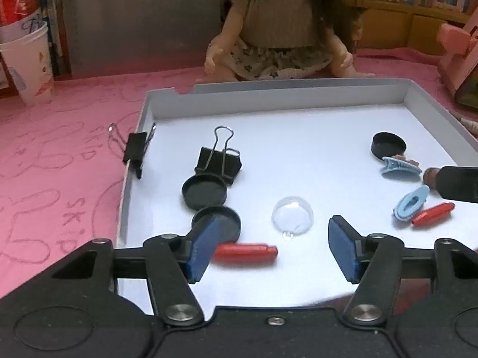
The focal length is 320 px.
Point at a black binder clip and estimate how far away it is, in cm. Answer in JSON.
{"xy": [224, 164], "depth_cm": 24.2}
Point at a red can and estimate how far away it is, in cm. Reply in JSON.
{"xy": [25, 14], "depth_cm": 25.9}
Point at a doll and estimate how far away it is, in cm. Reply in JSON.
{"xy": [289, 22], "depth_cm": 36.3}
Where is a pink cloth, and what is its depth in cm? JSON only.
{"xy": [30, 181], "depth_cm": 22.3}
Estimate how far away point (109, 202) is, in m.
0.219
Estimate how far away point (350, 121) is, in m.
0.324
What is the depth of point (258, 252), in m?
0.185
